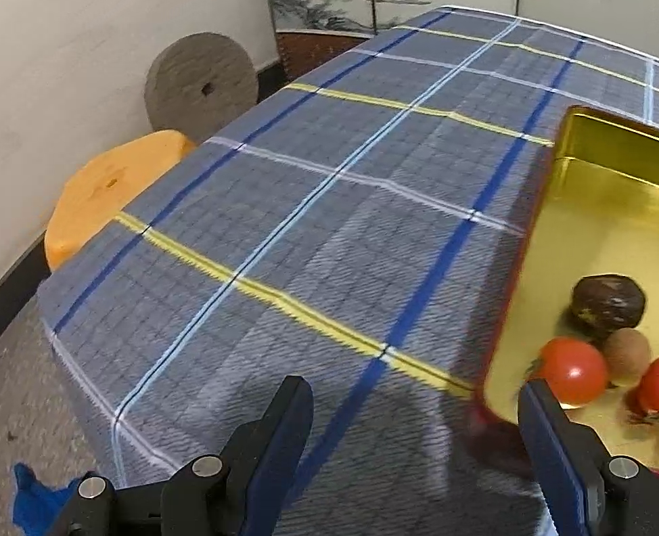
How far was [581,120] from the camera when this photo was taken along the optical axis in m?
0.236

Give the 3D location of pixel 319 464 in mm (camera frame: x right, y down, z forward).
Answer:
(-7, 85, 167)

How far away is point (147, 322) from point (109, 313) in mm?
36

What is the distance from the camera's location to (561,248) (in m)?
0.216

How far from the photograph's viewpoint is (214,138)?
0.363 metres

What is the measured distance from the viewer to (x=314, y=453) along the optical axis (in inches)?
6.73

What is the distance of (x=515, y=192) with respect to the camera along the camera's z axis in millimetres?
255

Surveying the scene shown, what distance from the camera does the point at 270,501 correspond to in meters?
0.078

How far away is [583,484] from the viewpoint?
6.0 centimetres

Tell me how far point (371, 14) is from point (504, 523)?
1463 millimetres

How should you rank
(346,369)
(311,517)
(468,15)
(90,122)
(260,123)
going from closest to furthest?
(311,517), (346,369), (260,123), (468,15), (90,122)

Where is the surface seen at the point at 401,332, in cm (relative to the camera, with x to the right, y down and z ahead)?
(3.6, 3.2, 20.3)

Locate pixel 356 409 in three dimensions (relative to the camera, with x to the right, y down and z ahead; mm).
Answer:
(11, 64, 182)

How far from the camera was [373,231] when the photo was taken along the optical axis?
0.823ft

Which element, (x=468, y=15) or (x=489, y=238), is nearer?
(x=489, y=238)

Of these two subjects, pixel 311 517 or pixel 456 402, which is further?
pixel 456 402

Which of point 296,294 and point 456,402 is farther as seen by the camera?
point 296,294

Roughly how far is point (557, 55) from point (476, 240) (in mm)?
351

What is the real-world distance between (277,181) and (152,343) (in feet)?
0.482

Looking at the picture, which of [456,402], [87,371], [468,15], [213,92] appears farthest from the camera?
[213,92]

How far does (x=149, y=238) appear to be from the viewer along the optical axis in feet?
0.945

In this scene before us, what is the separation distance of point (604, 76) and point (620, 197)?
240mm

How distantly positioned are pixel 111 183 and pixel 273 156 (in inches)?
19.53
